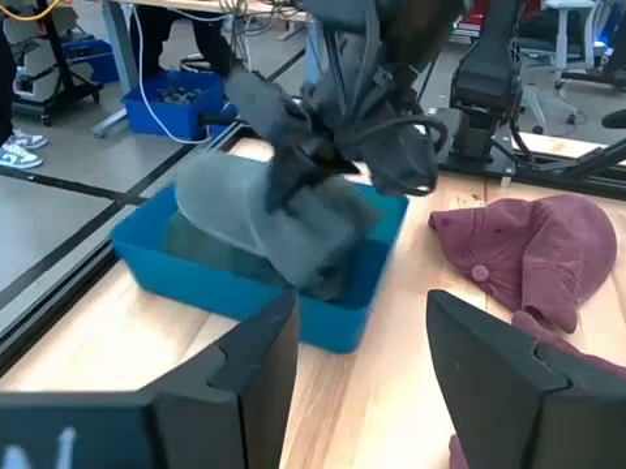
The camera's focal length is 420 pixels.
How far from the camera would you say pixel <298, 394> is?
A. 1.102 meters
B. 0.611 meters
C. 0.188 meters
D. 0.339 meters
D

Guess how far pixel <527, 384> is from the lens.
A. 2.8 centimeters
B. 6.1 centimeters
B

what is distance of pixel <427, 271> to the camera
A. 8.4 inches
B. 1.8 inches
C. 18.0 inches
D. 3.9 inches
C

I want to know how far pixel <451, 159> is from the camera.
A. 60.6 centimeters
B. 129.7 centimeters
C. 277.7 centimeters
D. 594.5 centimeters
A

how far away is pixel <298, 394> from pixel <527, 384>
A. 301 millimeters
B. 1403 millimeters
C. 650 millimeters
A

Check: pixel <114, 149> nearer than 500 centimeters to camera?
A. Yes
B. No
A

